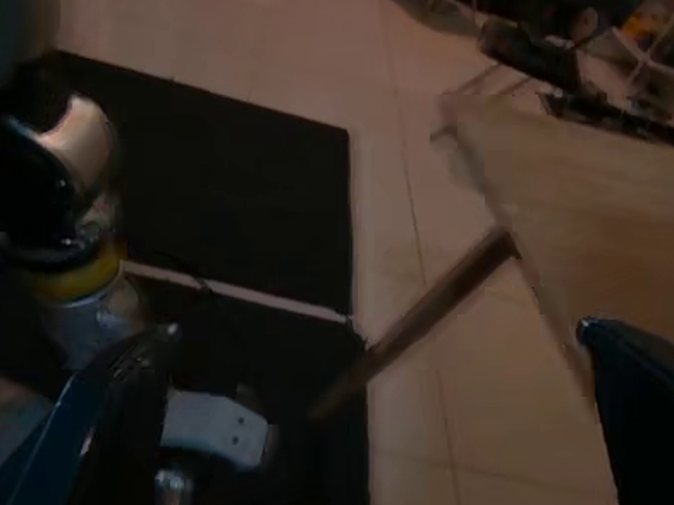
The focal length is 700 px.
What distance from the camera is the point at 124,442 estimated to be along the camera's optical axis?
85 mm

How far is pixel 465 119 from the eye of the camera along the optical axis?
86.4 cm

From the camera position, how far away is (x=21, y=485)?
70 mm

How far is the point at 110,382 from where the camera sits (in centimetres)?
8.6

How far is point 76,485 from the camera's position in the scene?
7.1 cm

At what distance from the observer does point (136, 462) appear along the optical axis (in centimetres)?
9.0

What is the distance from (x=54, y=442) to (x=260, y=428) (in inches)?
23.78

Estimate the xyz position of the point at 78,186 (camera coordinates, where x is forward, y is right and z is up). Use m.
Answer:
(0.361, -0.136, 0.035)

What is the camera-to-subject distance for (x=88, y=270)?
0.412 metres

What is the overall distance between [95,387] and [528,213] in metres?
0.717

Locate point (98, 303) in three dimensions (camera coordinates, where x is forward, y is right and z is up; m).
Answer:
(0.429, -0.148, -0.031)

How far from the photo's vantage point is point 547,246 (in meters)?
0.721

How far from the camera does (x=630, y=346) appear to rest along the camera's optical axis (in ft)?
0.317

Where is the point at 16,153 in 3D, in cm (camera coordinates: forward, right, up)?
(34.4, -16.2, 5.0)
